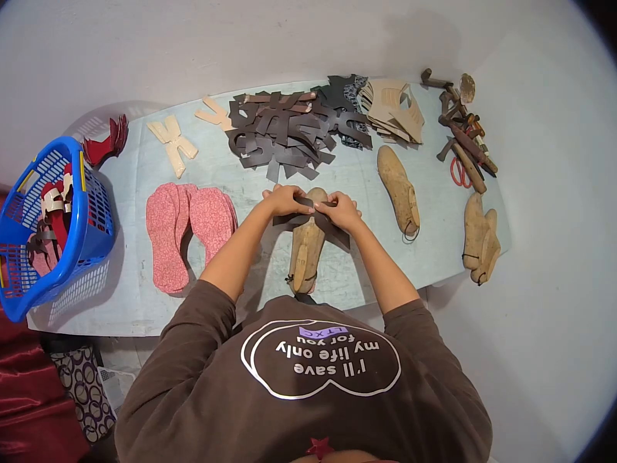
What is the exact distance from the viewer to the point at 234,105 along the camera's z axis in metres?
0.617

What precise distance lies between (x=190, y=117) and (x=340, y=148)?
456 mm

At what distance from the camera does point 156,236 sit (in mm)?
479

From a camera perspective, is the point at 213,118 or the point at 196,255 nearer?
the point at 196,255

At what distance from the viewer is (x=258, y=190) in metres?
0.588

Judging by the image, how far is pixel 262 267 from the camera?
56.2 centimetres

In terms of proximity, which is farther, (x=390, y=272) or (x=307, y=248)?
(x=307, y=248)

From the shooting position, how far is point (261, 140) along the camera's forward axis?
0.592 meters

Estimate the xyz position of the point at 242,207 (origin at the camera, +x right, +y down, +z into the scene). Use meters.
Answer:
(-0.164, -0.059, 0.581)

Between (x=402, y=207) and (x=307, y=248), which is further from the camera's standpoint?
(x=402, y=207)

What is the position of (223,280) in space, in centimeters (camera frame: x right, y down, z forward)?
(-13.2, 7.6, 34.8)

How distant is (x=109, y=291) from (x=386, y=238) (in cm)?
79.7

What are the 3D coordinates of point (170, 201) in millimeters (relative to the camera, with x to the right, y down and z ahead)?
(-327, -72, 496)

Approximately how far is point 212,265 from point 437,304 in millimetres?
1333

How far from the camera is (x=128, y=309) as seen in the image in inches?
19.16

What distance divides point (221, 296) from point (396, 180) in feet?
1.617

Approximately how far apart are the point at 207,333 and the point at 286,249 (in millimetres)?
342

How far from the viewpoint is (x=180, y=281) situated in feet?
1.534

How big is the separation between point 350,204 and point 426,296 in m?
1.180

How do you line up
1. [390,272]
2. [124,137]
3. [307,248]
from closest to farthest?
[390,272] < [307,248] < [124,137]

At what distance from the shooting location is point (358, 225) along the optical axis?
0.473m

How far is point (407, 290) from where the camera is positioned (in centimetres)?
38.0

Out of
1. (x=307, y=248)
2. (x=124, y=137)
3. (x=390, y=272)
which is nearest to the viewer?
(x=390, y=272)
